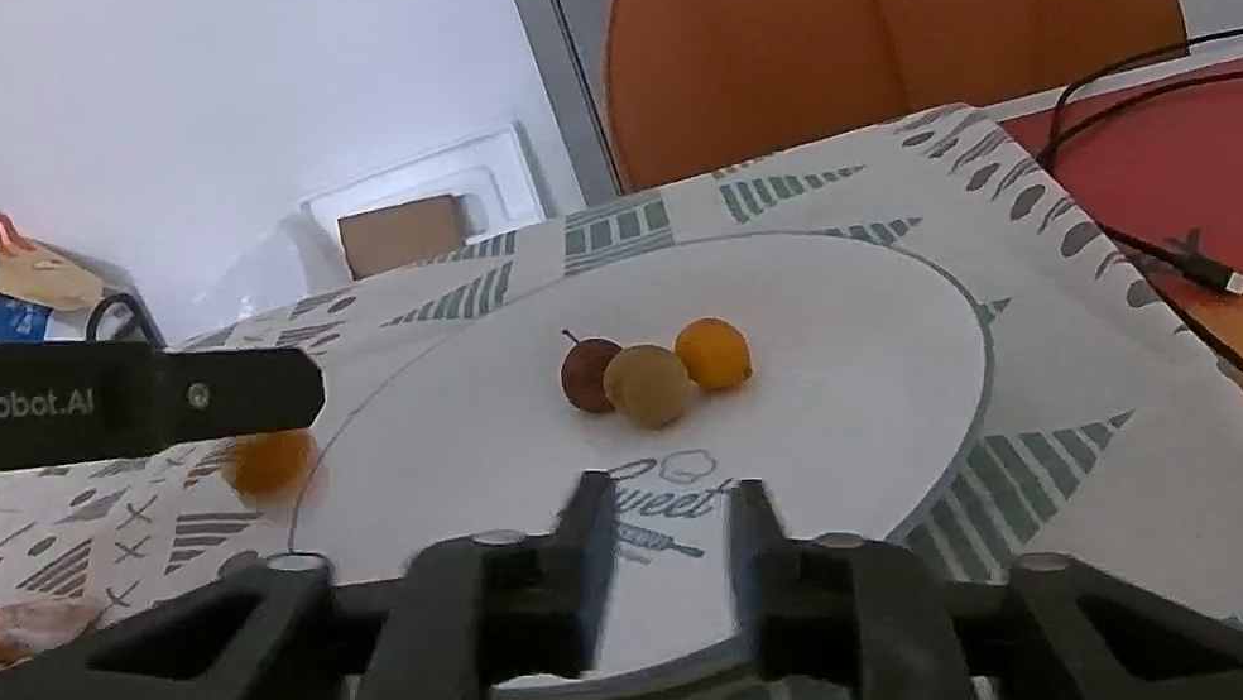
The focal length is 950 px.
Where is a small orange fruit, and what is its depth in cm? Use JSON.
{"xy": [714, 351], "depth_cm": 31.3}
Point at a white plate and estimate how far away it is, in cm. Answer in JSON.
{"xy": [868, 392], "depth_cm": 27.2}
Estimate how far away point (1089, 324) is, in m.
0.280
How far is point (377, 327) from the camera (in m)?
0.485
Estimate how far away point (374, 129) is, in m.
1.754
